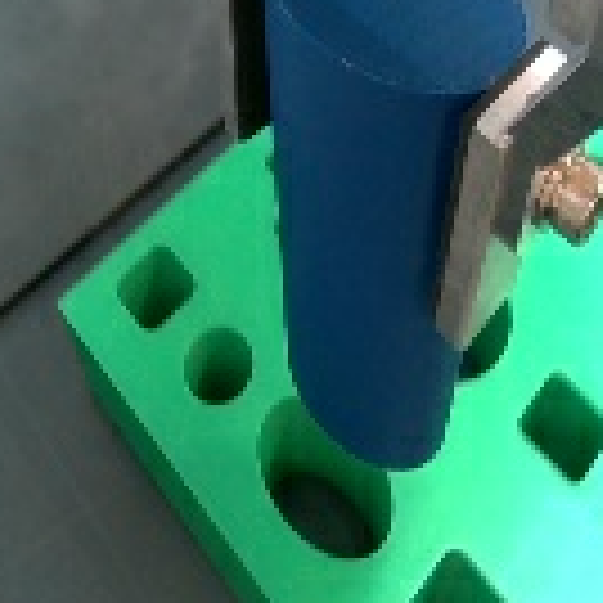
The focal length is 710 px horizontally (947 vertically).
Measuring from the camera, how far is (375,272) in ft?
0.486

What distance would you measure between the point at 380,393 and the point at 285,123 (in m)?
0.058

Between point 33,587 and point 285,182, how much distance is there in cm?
20.4

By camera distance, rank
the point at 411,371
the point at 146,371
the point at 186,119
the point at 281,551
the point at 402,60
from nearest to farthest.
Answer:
the point at 402,60, the point at 411,371, the point at 281,551, the point at 146,371, the point at 186,119

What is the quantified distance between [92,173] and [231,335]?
0.418 feet

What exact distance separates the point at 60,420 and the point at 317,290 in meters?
0.204

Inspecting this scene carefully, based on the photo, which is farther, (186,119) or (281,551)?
(186,119)

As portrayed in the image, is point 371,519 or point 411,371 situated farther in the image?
point 371,519

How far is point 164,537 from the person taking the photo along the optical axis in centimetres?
29.8

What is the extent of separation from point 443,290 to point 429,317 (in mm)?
13

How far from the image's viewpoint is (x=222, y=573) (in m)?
0.285

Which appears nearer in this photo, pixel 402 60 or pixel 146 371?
pixel 402 60

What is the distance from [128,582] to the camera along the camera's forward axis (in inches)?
11.38

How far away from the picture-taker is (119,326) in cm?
28.6

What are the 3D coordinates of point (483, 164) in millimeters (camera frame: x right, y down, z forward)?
(31, -17, 120)

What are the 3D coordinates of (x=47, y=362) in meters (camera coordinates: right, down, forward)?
(-0.121, 0.022, 0.338)

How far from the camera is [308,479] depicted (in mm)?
307

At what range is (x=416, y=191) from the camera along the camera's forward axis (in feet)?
0.440

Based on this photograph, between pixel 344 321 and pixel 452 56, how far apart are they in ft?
0.175

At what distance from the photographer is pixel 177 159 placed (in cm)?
39.6

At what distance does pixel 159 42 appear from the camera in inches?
15.02

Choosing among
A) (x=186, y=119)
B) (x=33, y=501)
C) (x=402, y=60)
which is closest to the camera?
(x=402, y=60)

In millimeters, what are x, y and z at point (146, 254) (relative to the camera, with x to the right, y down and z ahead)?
(-66, -15, 304)
